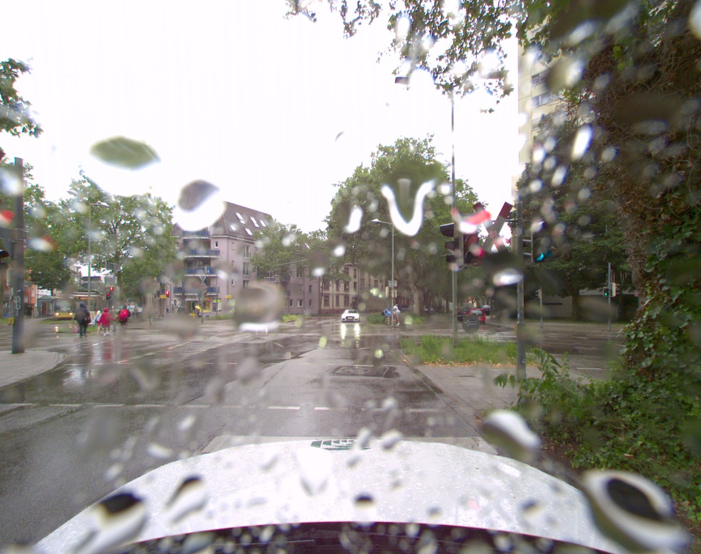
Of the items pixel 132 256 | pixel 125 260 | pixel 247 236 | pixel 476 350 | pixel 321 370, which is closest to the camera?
pixel 321 370

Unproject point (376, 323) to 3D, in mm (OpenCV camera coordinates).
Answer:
(2268, 4211, 32275)

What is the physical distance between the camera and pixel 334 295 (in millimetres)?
77927

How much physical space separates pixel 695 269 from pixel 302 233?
4396cm

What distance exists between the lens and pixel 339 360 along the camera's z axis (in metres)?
9.48

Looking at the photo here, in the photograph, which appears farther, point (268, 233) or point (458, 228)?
point (268, 233)

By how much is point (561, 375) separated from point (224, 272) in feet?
167

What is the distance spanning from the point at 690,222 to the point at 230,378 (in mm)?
32014

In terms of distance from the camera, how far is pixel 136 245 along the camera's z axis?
34312 mm

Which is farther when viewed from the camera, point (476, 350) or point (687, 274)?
point (687, 274)

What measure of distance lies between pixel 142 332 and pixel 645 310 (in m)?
47.7

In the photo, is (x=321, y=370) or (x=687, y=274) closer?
(x=321, y=370)

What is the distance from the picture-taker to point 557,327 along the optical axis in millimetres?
6833

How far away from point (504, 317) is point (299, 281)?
37.3 m

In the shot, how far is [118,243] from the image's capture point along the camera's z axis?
4138cm

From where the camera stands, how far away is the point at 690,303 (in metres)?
36.1

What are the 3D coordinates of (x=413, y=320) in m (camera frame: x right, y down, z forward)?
(5.56, 3.86, 32.25)

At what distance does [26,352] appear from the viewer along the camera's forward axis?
12031mm

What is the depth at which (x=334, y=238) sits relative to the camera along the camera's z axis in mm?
35021

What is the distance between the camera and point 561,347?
6675mm

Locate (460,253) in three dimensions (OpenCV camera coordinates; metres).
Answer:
(2.17, -0.45, 7.29)

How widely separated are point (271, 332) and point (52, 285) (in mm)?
49953

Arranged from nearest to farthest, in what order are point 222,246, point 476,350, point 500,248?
point 500,248 → point 476,350 → point 222,246
